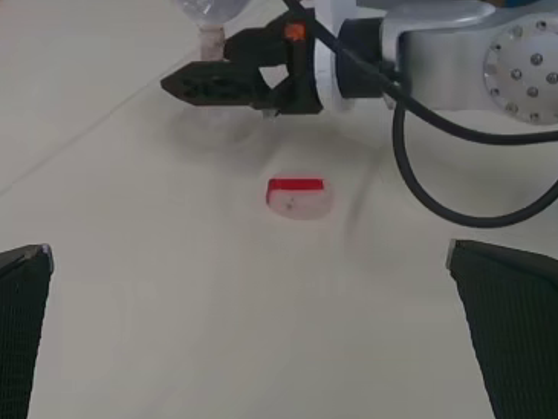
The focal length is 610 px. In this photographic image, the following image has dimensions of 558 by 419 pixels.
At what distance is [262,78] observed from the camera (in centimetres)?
35.8

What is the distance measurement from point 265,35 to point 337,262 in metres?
0.137

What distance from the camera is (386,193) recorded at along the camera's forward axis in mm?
380

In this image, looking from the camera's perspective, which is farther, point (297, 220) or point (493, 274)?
point (297, 220)

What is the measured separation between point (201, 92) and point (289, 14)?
7.1cm

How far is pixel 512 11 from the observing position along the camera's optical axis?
30.6 cm

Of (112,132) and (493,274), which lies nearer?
(493,274)

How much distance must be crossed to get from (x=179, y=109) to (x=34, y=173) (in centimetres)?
12.4

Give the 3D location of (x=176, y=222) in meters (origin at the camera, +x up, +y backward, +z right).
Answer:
(-0.008, -0.352, -0.061)

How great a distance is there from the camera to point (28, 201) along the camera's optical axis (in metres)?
0.362

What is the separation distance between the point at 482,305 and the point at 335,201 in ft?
0.904

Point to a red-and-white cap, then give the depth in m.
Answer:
(297, 196), 0.353 m

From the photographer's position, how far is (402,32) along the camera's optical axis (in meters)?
0.319

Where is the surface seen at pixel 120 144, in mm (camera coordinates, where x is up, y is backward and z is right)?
(46, -417, -113)

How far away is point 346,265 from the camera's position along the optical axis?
32.9cm

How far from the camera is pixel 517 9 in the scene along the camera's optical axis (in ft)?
1.000

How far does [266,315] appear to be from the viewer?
0.297 meters

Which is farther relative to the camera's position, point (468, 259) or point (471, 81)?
point (471, 81)
